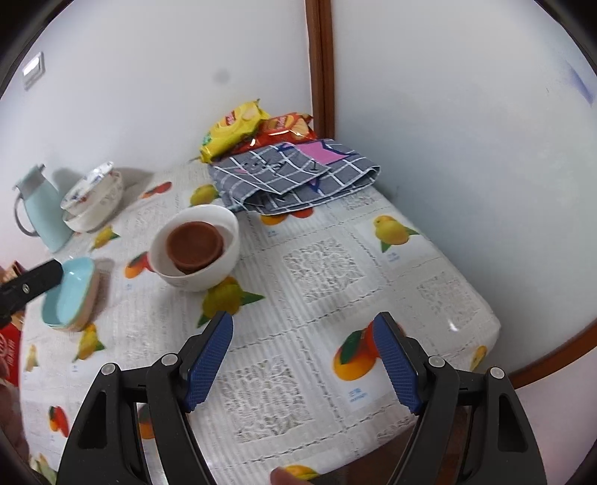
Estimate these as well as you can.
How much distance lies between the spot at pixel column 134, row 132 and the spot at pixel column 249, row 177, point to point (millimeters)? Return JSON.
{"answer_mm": 408}
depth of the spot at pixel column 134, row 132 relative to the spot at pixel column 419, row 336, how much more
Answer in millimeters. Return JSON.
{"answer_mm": 206}
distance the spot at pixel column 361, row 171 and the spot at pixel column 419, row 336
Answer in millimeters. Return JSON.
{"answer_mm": 269}
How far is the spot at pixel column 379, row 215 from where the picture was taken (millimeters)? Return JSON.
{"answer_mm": 339}
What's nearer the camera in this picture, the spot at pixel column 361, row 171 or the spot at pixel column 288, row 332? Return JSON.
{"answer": "spot at pixel column 288, row 332"}
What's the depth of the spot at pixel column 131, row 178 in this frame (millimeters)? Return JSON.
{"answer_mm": 495}
